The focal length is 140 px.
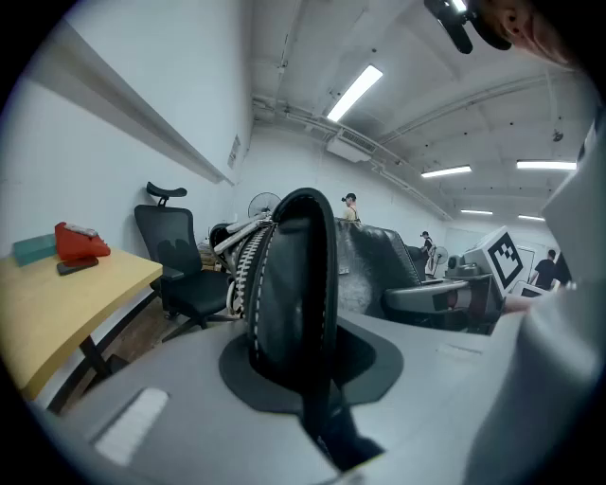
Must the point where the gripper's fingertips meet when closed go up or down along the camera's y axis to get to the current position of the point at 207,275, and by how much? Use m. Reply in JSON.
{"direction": "down", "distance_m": 0.219}

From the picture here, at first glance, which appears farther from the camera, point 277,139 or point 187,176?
point 277,139

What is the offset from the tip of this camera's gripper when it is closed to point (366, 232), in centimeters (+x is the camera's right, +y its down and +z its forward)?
(7.2, -6.4, 6.3)

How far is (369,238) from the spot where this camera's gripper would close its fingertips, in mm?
111

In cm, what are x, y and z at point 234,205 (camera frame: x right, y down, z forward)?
(-147.1, -75.7, 278.9)

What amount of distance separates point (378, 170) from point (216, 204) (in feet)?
12.383

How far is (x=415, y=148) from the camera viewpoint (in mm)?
2456

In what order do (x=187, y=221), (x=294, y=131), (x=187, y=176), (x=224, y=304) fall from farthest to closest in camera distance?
(x=294, y=131) → (x=187, y=176) → (x=187, y=221) → (x=224, y=304)

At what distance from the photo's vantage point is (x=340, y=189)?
3443 millimetres

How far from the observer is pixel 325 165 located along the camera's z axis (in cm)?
322.9

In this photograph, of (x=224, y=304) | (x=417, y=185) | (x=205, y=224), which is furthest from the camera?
(x=417, y=185)

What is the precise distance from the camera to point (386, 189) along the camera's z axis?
3.856m

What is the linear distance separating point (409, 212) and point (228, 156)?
5.394 m

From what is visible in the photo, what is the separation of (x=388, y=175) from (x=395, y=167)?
37.4 cm

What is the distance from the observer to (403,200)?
411.4 cm

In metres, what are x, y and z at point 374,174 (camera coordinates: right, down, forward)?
(2.018, -1.904, 3.651)

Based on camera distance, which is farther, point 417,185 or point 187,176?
point 417,185

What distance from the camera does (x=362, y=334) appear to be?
0.067 meters

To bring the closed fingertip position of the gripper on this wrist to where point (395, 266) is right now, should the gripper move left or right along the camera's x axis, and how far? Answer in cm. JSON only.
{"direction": "right", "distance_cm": 10.5}

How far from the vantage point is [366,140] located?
2.407 metres

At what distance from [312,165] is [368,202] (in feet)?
6.055

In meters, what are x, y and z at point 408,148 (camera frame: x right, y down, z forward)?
(2.447, -2.178, 2.558)

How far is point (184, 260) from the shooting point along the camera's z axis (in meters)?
0.920

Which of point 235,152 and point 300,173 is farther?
point 300,173

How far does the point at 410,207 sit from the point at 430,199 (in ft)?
2.595

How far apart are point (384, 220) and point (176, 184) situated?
471.5cm

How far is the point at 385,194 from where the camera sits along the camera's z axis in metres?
3.868
